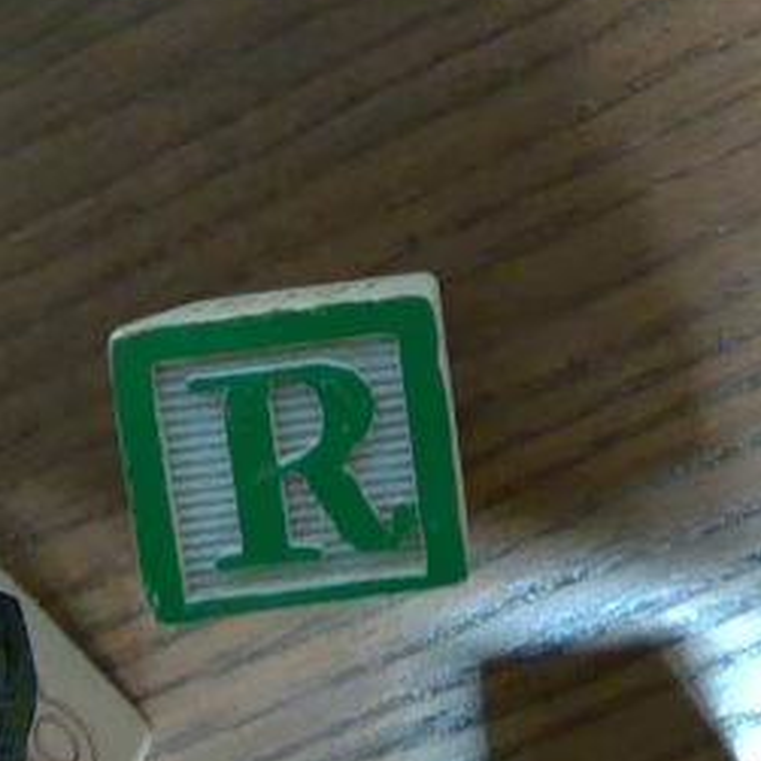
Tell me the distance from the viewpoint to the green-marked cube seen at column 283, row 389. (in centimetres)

9 cm

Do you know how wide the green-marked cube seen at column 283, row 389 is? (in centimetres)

3 cm

